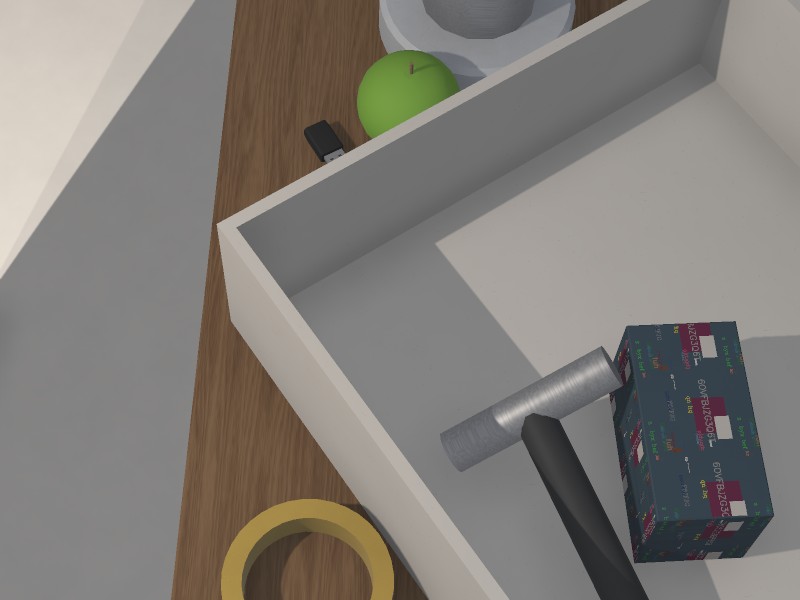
> Tell me the distance from the viewpoint to point (192,371). Use a full sentence.
From where the picture was taken, point (192,371) is about 171.1 cm away.
> Would you say the hammer at (556,461) or the plug at (324,141) is farther from the camera? Use a full sentence.
Of the hammer at (556,461) and the plug at (324,141), the one with the larger depth is the plug.
> distance from camera to the box at (688,443)? Use a full sentence.
The distance between the lens and the box at (688,443) is 82.2 cm.
> Work out how far the hammer at (556,461) is from the box at (688,443). Use a full sentence.
Going straight from the hammer at (556,461) to the box at (688,443) covers 7.6 cm.
> Camera distance of point (106,536)? Use a full sentence.
The estimated depth of point (106,536) from the camera is 161.0 cm.
> Is it point (426,415) or point (482,583) that's farther from the camera? Use a full sentence.
Between point (426,415) and point (482,583), the one lying at greater depth is point (426,415).
> the camera and point (634,357) less than 150 cm apart? (yes/no)
yes
> Report the depth value at point (425,61). Use a full sentence.
Point (425,61) has a depth from the camera of 96.3 cm.
